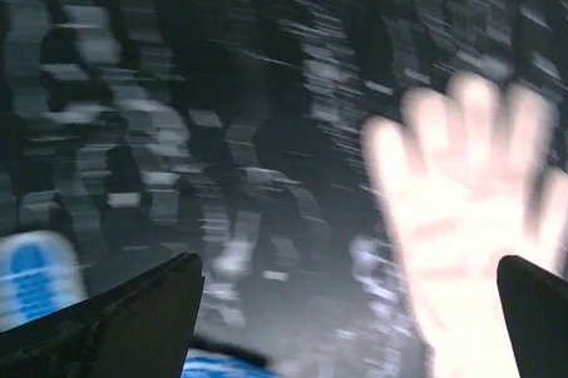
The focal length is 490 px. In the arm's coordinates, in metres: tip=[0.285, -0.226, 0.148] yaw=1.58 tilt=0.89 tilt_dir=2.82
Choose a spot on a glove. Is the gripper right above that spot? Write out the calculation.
Glove: pixel (468, 237)
Going straight down, the gripper lands at: (261, 225)
Gap right in the picture: about 0.131 m
Gap up in the picture: about -0.010 m
Picture right, in the arm's axes = (cos(yaw), sin(yaw)) = (cos(1.58), sin(1.58)) = (-0.009, 1.000)
Picture up, in the arm's axes = (-sin(yaw), cos(yaw)) = (-1.000, -0.009)
Move = gap right * picture right + gap up * picture up = 0.131 * (-0.009, 1.000) + (-0.010) * (-1.000, -0.009) = (0.009, 0.131) m
Goal = tip + move = (0.285, -0.226) + (0.009, 0.131) = (0.294, -0.095) m
Distance to move = sqrt(0.009^2 + 0.131^2) = 0.131 m
Lined up (within 0.02 m)? 0.131 >= 0.02, so no
